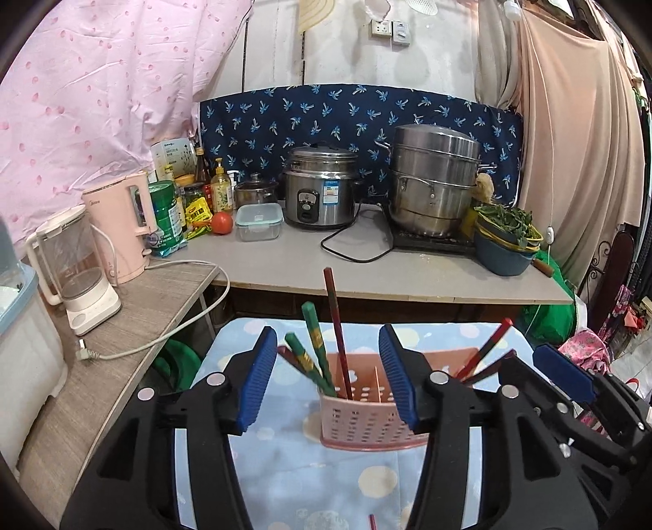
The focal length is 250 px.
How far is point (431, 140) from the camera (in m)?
0.571
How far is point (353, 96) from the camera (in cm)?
81.8
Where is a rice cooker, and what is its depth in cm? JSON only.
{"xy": [320, 192], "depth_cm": 74.2}
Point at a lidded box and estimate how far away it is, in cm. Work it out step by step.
Location: (259, 220)
Endpoints: (234, 223), (283, 220)
Span in pixels = √((283 - 234)² + (223 - 220)²) = 49 px
True span ≈ 14.7 cm
Distance = focal length × true span / span in pixels = 250 × 14.7 / 49 = 75.0 cm
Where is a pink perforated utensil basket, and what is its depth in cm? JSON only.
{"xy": [358, 419], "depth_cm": 22.5}
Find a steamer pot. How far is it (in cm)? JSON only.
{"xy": [433, 179], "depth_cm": 61.3}
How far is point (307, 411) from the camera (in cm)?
33.0
